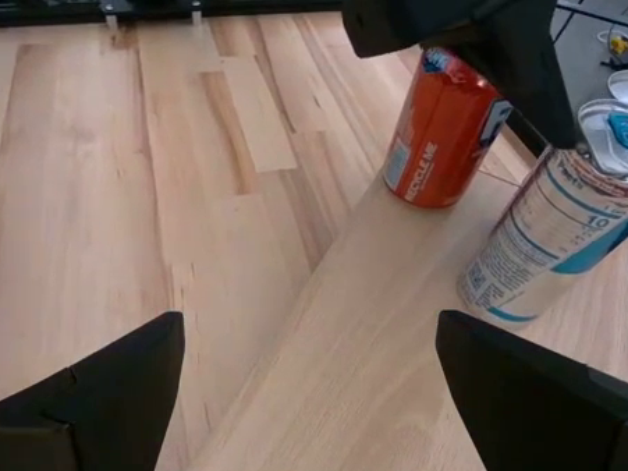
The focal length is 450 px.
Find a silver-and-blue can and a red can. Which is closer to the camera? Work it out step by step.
Silver-and-blue can: at (600, 184), depth ≈ 19.8 cm
Red can: at (454, 113), depth ≈ 27.5 cm
Comparison: 19.8 < 27.5
Closer: silver-and-blue can
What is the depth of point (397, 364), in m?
0.27
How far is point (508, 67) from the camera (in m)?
0.18
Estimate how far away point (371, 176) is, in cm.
43.7
